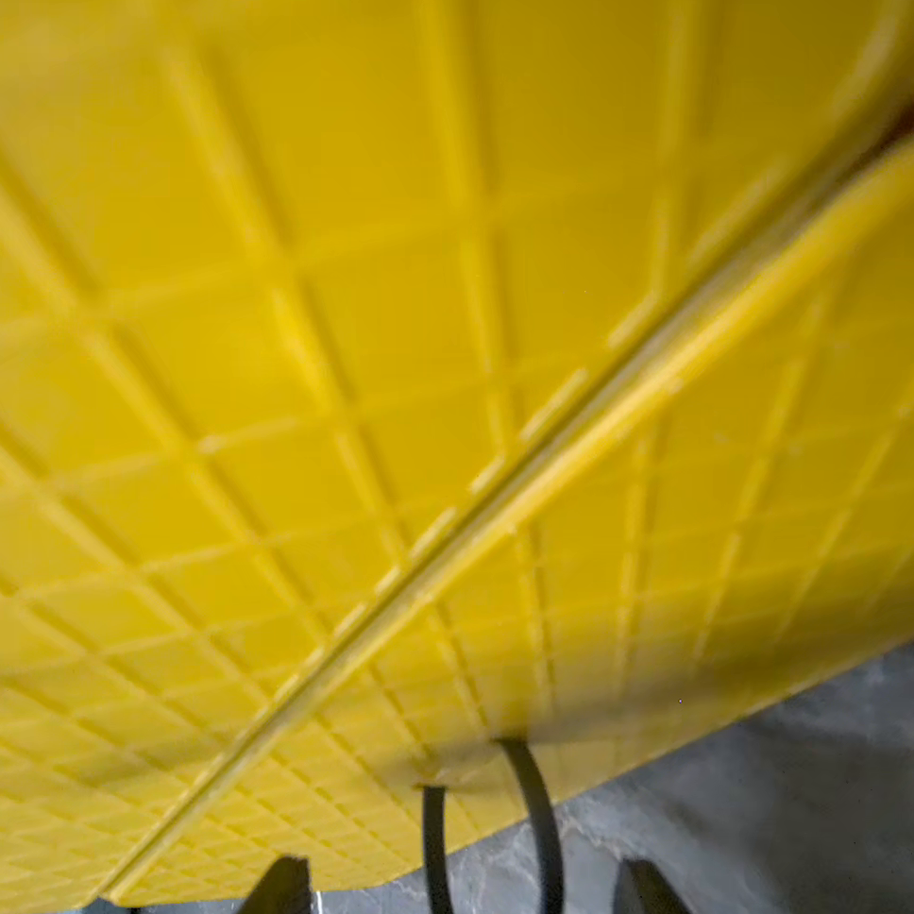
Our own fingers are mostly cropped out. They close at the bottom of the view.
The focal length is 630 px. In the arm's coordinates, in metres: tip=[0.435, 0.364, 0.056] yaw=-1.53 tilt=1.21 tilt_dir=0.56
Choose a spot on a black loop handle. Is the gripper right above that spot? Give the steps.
Black loop handle: pixel (549, 826)
Spot straight below the gripper: (473, 885)
Error right in the picture ≈ 0.011 m
Error up in the picture ≈ 0.008 m
Picture right, in the arm's axes = (cos(yaw), sin(yaw)) = (cos(-1.53), sin(-1.53)) = (0.041, -0.999)
Picture up, in the arm's axes = (-sin(yaw), cos(yaw)) = (0.999, 0.041)
Move = error right · picture right + error up · picture up = 0.011 · (0.041, -0.999) + 0.008 · (0.999, 0.041) = (0.008, -0.011) m
New position = tip + move = (0.435, 0.364) + (0.008, -0.011) = (0.443, 0.353) m
Distance to move = √(0.008² + (-0.011)²) = 0.014 m
Lined up (within 0.02 m)? 0.014 < 0.02, so yes
